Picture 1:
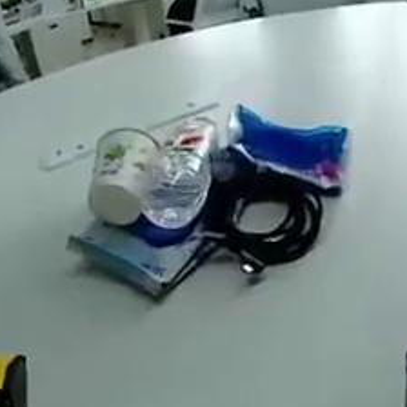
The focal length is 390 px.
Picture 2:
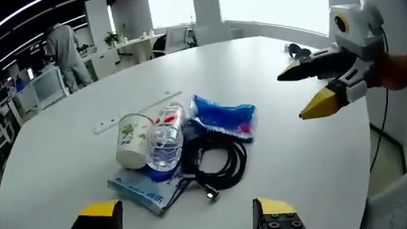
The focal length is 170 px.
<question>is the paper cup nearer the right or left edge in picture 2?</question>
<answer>left</answer>
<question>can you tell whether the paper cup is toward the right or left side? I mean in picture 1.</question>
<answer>left</answer>
